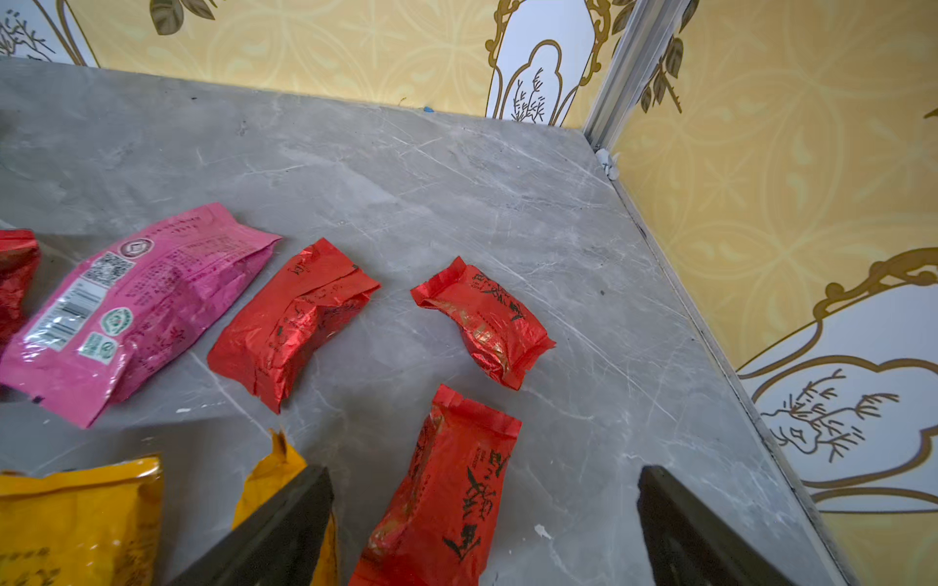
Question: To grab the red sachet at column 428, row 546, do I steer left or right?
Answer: left

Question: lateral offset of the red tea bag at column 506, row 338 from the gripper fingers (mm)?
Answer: 19 millimeters to the right

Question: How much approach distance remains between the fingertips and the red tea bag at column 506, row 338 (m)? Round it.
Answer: around 0.13 meters

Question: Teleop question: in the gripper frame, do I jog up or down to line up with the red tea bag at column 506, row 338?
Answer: down

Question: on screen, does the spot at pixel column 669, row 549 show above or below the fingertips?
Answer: below

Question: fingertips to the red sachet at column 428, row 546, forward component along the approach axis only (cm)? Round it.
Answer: around 2 centimeters

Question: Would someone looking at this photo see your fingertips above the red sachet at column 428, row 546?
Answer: yes

